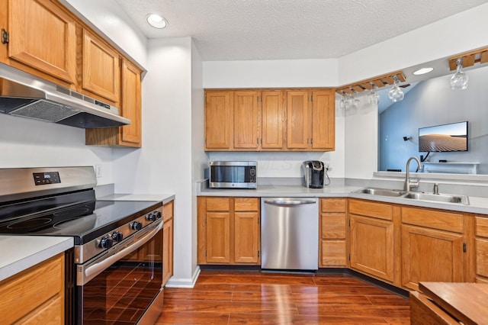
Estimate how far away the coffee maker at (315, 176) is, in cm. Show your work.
Edge pixels: (313, 160), (313, 188)
True size ≈ 35.1 cm
Size in pixels = 188 - 160 = 28 px
Focal length ≈ 230 px
Distance from the camera = focal length × true size / size in pixels = 230 × 35.1 / 28 = 288.3 cm
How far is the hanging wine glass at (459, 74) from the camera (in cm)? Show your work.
Edge pixels: (459, 57), (459, 89)
True size ≈ 27.1 cm
Size in pixels = 89 - 57 = 32 px
Distance from the camera = focal length × true size / size in pixels = 230 × 27.1 / 32 = 194.8 cm
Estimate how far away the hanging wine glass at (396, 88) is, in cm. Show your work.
Edge pixels: (393, 75), (401, 100)
True size ≈ 26.5 cm
Size in pixels = √((401 - 393)² + (100 - 75)²) = 26 px
Distance from the camera = focal length × true size / size in pixels = 230 × 26.5 / 26 = 234.4 cm
